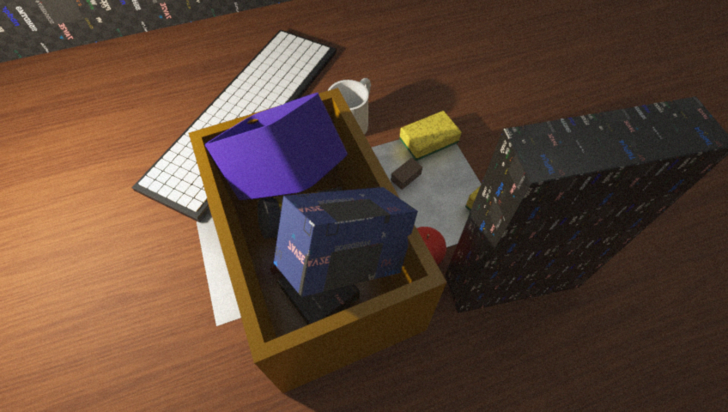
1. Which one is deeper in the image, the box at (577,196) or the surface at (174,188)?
In terms of distance to the camera, between the surface at (174,188) and the box at (577,196) the larger belongs to the surface at (174,188).
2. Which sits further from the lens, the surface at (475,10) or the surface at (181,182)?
Measured from the camera, the farther of the surface at (181,182) and the surface at (475,10) is the surface at (475,10).
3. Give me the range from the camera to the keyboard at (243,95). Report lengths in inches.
The keyboard at (243,95) has a depth from the camera of 31.4 in.
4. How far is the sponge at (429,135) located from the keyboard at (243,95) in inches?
The vector from the sponge at (429,135) to the keyboard at (243,95) has a length of 13.4 in.
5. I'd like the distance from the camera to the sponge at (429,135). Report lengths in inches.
The distance between the lens and the sponge at (429,135) is 28.9 in.
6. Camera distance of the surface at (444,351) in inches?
Along the camera's viewing axis, the surface at (444,351) is 22.7 in out.
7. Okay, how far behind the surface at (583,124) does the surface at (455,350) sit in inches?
Along the depth axis, the surface at (455,350) lies beyond the surface at (583,124) by 8.2 in.
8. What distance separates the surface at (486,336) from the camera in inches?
From the viewpoint of this photo, the surface at (486,336) is 23.1 in away.
